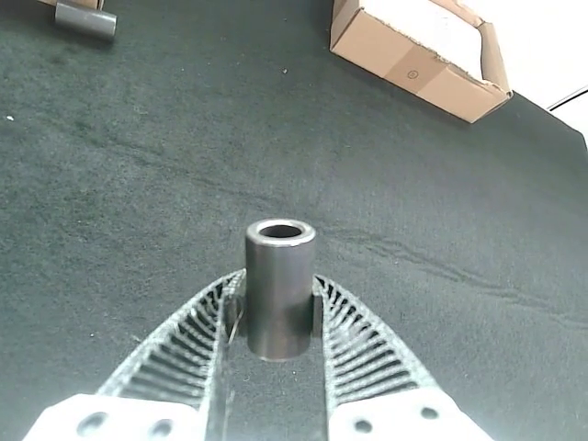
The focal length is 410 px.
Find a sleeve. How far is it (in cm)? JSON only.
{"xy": [280, 277], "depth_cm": 11.5}
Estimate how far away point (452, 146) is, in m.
0.428
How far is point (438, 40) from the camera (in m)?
0.407
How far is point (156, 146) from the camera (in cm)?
26.6
